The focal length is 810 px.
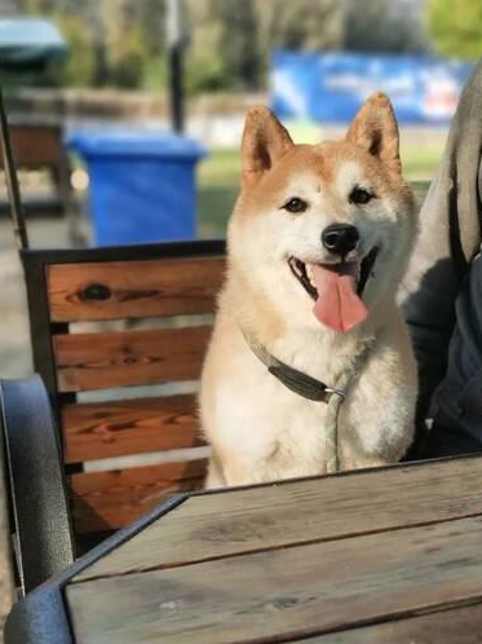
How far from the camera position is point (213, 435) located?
1998 mm

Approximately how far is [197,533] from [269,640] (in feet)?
0.81

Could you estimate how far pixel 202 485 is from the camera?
2.38 meters

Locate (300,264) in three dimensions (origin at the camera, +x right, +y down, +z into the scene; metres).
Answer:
(0.15, -0.14, 2.00)

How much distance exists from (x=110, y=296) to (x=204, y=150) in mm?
5086

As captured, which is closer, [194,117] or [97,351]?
[97,351]

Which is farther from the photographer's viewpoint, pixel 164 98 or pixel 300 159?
pixel 164 98

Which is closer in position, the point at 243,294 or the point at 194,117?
the point at 243,294

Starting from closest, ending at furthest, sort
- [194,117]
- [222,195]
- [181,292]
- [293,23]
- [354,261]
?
1. [354,261]
2. [181,292]
3. [222,195]
4. [194,117]
5. [293,23]

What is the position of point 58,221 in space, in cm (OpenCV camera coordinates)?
(-260, -142, 1186)

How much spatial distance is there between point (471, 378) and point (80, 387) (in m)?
1.03

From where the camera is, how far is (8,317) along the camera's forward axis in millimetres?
7064

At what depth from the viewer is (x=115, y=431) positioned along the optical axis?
2229mm

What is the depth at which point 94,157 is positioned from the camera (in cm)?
666

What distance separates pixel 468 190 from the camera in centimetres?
206

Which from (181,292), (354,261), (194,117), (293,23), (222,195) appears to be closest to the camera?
(354,261)

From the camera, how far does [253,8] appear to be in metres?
39.3

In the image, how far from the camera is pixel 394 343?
2012mm

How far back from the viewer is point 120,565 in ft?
3.35

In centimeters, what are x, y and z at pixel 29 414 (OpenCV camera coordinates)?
(-44, 19, 169)

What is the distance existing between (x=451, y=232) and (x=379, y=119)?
1.16 feet

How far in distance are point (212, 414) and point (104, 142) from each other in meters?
5.19

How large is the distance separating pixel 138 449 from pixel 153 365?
24 centimetres
